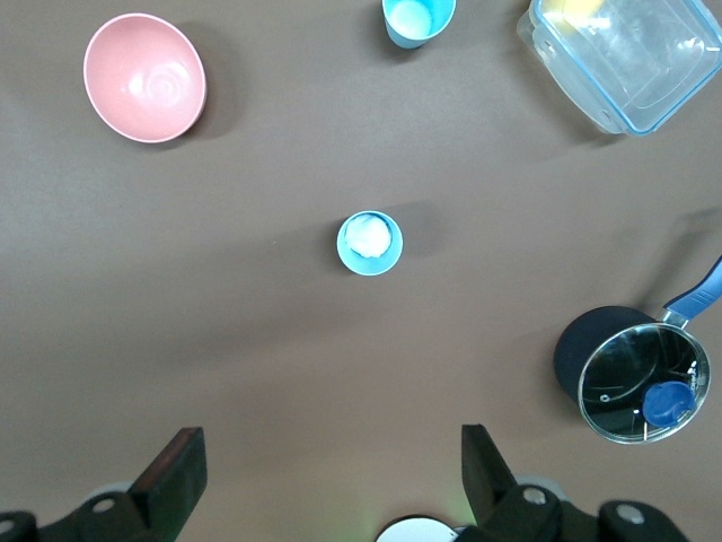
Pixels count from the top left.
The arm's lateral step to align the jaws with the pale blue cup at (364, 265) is 1.6 cm right.
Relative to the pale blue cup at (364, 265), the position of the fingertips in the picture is lower.
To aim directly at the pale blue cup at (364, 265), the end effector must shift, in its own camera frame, up.
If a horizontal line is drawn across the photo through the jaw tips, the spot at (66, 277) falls above it.
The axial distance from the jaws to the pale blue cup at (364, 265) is 41.6 cm.
